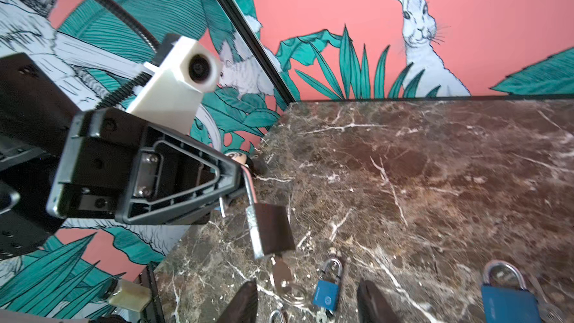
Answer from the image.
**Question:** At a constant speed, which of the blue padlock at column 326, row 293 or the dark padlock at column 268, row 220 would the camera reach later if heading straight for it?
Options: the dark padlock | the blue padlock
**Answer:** the blue padlock

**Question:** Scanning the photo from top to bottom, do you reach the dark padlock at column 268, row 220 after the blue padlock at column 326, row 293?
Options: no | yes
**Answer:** no

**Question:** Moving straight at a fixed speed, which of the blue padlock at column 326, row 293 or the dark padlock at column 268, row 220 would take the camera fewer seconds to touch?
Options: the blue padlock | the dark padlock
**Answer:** the dark padlock

